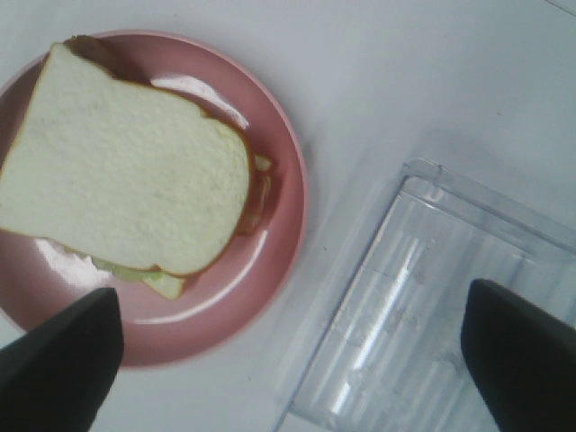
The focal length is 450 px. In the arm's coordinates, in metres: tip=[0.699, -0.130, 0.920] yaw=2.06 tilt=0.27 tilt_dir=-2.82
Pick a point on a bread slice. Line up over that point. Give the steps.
Bread slice: pixel (121, 173)
Spot straight below the gripper: (269, 222)
Error right in the image ≈ -0.086 m
Error up in the image ≈ 0.032 m
Image right, in the arm's axes = (cos(yaw), sin(yaw)) = (cos(2.06), sin(2.06)) = (-0.470, 0.883)
Image up, in the arm's axes = (-sin(yaw), cos(yaw)) = (-0.883, -0.470)
Move = error right × image right + error up × image up = -0.086 × (-0.470, 0.883) + 0.032 × (-0.883, -0.470) = (0.012, -0.091) m
Target = tip + move = (0.699, -0.130) + (0.012, -0.091) = (0.711, -0.221) m
Length of the move = √(0.012² + (-0.091)²) = 0.092 m
Lined up already (within 0.02 m)? 0.092 ≥ 0.02, so no
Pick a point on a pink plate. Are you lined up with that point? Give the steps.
Pink plate: pixel (42, 278)
Spot straight below the gripper: (269, 222)
Error right in the image ≈ -0.142 m
Error up in the image ≈ -0.034 m
Image right, in the arm's axes = (cos(yaw), sin(yaw)) = (cos(2.06), sin(2.06)) = (-0.470, 0.883)
Image up, in the arm's axes = (-sin(yaw), cos(yaw)) = (-0.883, -0.470)
Move = error right × image right + error up × image up = -0.142 × (-0.470, 0.883) + (-0.034) × (-0.883, -0.470) = (0.097, -0.109) m
Target = tip + move = (0.699, -0.130) + (0.097, -0.109) = (0.796, -0.239) m
Length of the move = √(0.097² + (-0.109)²) = 0.146 m
Lined up (within 0.02 m)? 0.146 ≥ 0.02, so no
